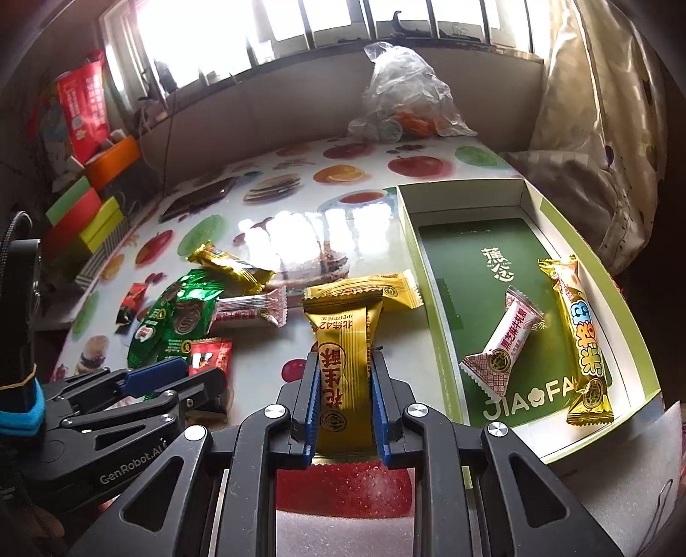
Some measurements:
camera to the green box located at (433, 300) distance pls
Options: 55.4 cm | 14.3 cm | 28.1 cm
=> 14.3 cm
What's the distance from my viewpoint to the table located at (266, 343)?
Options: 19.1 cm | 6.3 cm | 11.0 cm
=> 19.1 cm
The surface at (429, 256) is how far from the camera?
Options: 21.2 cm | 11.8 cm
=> 21.2 cm
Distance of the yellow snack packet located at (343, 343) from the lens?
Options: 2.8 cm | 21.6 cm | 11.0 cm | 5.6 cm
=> 11.0 cm
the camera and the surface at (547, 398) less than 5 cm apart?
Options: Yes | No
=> No
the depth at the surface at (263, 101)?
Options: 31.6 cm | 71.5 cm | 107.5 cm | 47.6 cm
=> 47.6 cm
